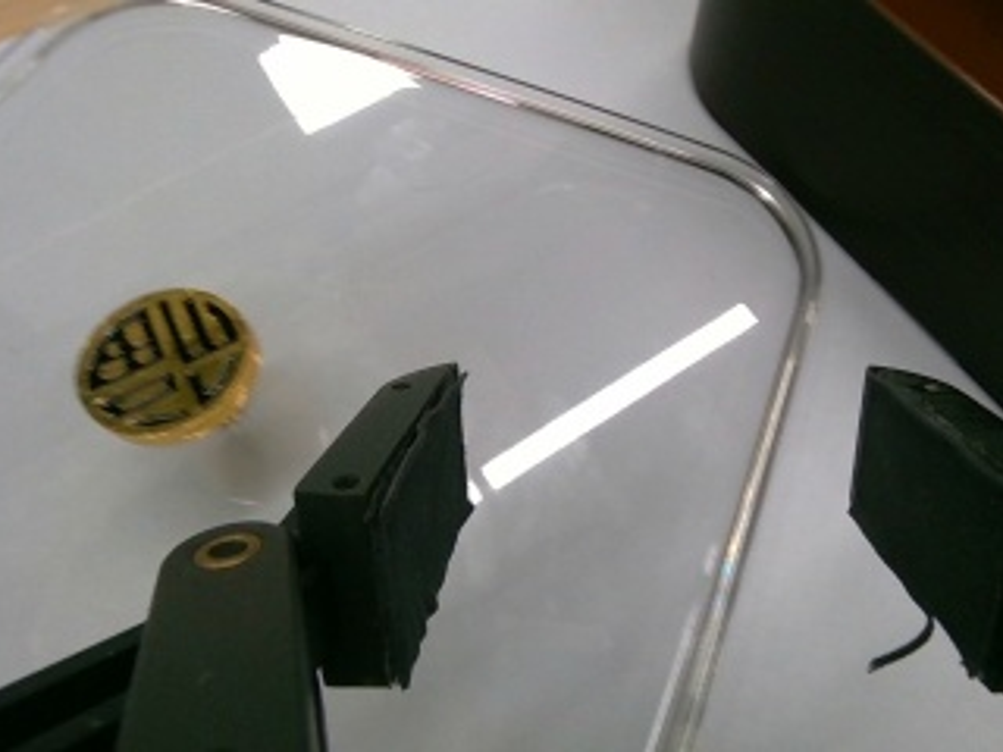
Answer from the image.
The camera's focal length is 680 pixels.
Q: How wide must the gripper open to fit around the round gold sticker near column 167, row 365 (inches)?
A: Around 1.4 in, I'd say.
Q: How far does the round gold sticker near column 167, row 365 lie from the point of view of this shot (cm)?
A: The camera is 13.6 cm from the round gold sticker near column 167, row 365.
